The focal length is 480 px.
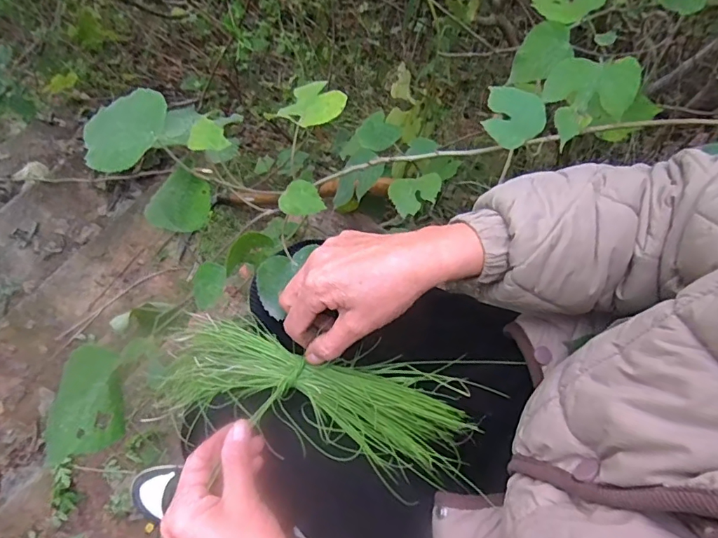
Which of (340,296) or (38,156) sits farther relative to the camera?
(38,156)

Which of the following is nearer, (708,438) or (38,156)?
(708,438)

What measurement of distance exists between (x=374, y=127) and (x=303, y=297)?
36.3 centimetres

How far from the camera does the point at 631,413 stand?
22.6cm

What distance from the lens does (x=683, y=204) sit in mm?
304

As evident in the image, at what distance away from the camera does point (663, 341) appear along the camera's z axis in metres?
0.228

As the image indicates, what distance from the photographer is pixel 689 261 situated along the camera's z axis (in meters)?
0.294

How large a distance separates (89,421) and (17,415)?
69.6 cm

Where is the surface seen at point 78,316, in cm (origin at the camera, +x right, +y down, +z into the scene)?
(-59.2, 10.0, 101.3)

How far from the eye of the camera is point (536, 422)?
11.59 inches

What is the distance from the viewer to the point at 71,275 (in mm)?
1048

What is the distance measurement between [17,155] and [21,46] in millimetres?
517

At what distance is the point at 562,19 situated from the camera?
42.5 centimetres

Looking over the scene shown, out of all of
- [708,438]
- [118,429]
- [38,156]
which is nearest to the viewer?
[708,438]

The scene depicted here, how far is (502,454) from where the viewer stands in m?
0.410

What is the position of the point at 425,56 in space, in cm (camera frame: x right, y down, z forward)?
(12.0, -38.0, 85.8)

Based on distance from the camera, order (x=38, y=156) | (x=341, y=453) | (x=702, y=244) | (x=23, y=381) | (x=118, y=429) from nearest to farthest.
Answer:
(x=702, y=244) → (x=341, y=453) → (x=118, y=429) → (x=23, y=381) → (x=38, y=156)

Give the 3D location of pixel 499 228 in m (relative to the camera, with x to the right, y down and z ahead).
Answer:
(0.095, -0.027, 0.325)

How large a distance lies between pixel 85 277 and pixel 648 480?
1106 mm

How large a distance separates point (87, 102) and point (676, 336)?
1.853 metres

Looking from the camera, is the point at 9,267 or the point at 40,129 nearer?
the point at 9,267

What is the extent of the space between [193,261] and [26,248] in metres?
0.539

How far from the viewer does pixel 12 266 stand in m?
1.235
